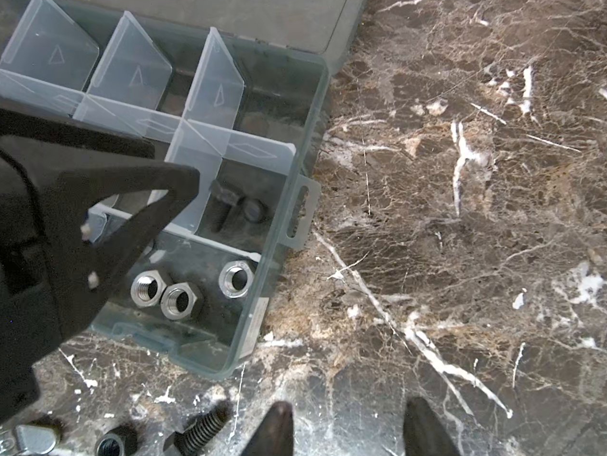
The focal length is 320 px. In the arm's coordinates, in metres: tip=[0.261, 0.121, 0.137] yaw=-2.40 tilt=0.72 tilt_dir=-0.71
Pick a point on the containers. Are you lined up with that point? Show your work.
Containers: pixel (250, 315)
Where the gripper would land, going straight down: (366, 361)
Offset right in the image ≈ -0.064 m
Offset up in the image ≈ 0.028 m
Image right, in the arm's axes = (cos(yaw), sin(yaw)) = (cos(-2.40), sin(-2.40)) = (-0.737, -0.675)
Image up, in the arm's axes = (-sin(yaw), cos(yaw)) = (0.675, -0.737)
Move = offset right · image right + offset up · image up = -0.064 · (-0.737, -0.675) + 0.028 · (0.675, -0.737) = (0.066, 0.023) m
New position = tip + move = (0.261, 0.121) + (0.066, 0.023) = (0.327, 0.144) m
Distance to move = √(0.066² + 0.023²) = 0.070 m
Lined up (within 0.02 m)? 0.070 ≥ 0.02, so no
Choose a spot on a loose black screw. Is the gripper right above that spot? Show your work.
Loose black screw: pixel (193, 438)
Where the gripper would land, going straight down: (366, 361)
Offset right in the image ≈ -0.109 m
Offset up in the image ≈ -0.042 m
Image right, in the arm's axes = (cos(yaw), sin(yaw)) = (cos(-2.40), sin(-2.40)) = (-0.737, -0.675)
Image up, in the arm's axes = (-sin(yaw), cos(yaw)) = (0.675, -0.737)
Move = offset right · image right + offset up · image up = -0.109 · (-0.737, -0.675) + (-0.042) · (0.675, -0.737) = (0.052, 0.105) m
New position = tip + move = (0.261, 0.121) + (0.052, 0.105) = (0.313, 0.226) m
Distance to move = √(0.052² + 0.105²) = 0.117 m
Lined up (within 0.02 m)? 0.117 ≥ 0.02, so no
